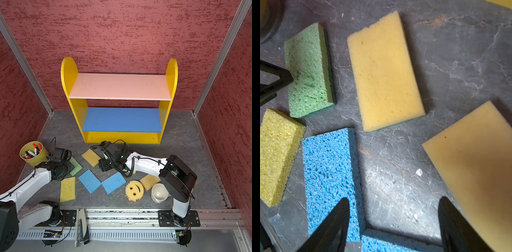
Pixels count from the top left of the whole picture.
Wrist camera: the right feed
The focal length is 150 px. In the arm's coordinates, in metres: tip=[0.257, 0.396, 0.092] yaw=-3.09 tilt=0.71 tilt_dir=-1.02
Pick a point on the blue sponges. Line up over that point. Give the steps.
Blue sponges: at (329, 167)
Where the gripper would land: (416, 180)
Offset right in the image ≈ -0.107 m
Offset up in the image ≈ 0.010 m
Image right, in the arm's axes = (cos(yaw), sin(yaw)) = (cos(-3.09), sin(-3.09)) = (-0.999, -0.052)
Image up, in the arm's axes = (-sin(yaw), cos(yaw)) = (0.052, -0.999)
Move = offset right × image right + offset up × image up = -0.107 × (-0.999, -0.052) + 0.010 × (0.052, -0.999) = (0.107, -0.004) m
Target = tip + move = (0.257, 0.396) + (0.107, -0.004) = (0.364, 0.392) m
Distance to move = √(0.107² + (-0.004)²) = 0.107 m
Lined up before moving (within 0.02 m)? 0.107 ≥ 0.02, so no
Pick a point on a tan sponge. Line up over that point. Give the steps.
Tan sponge: at (504, 177)
Where the gripper would land: (416, 180)
Offset right in the image ≈ 0.077 m
Offset up in the image ≈ 0.012 m
Image right, in the arm's axes = (cos(yaw), sin(yaw)) = (cos(-3.09), sin(-3.09)) = (-0.999, -0.052)
Image up, in the arm's axes = (-sin(yaw), cos(yaw)) = (0.052, -0.999)
Move = offset right × image right + offset up × image up = 0.077 × (-0.999, -0.052) + 0.012 × (0.052, -0.999) = (-0.076, -0.016) m
Target = tip + move = (0.257, 0.396) + (-0.076, -0.016) = (0.181, 0.380) m
Distance to move = √((-0.076)² + (-0.016)²) = 0.078 m
Lined up before moving (within 0.02 m)? 0.078 ≥ 0.02, so no
